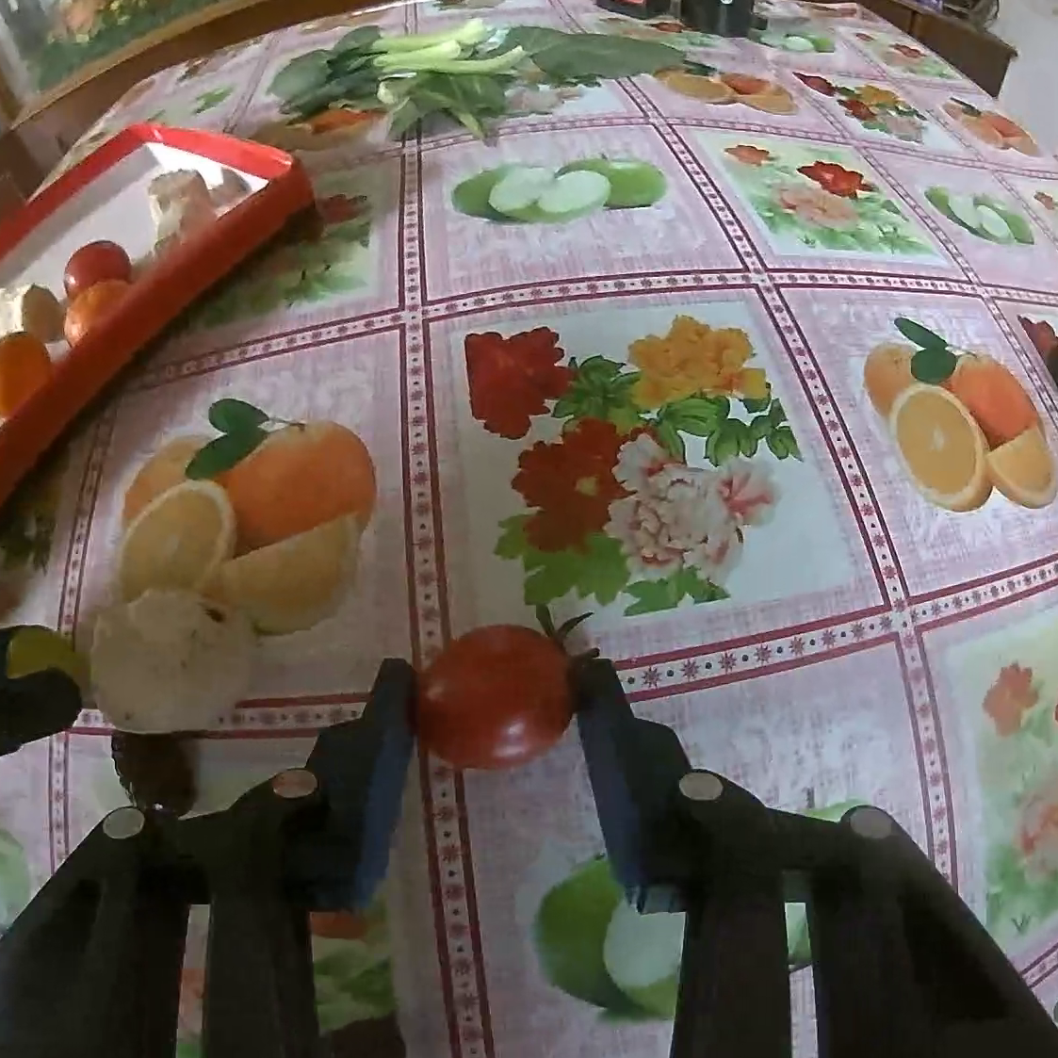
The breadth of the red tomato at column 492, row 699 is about 2.9 centimeters.
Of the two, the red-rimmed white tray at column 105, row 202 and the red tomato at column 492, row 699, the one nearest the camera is the red tomato.
